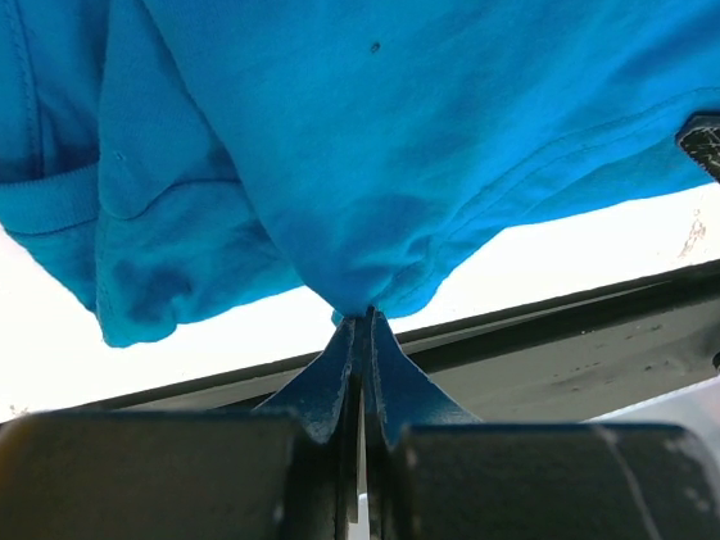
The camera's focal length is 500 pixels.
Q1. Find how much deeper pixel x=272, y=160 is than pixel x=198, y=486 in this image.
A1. 3.1 in.

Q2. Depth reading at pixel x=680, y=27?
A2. 5.0 in.

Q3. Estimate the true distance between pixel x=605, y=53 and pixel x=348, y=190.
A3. 2.9 in.

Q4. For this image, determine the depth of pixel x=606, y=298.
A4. 10.7 in.

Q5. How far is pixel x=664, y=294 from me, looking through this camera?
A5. 11.4 in.

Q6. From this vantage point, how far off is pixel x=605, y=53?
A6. 4.9 in.

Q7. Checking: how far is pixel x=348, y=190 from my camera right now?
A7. 4.8 in.

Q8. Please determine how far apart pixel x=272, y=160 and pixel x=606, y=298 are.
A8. 8.9 in.

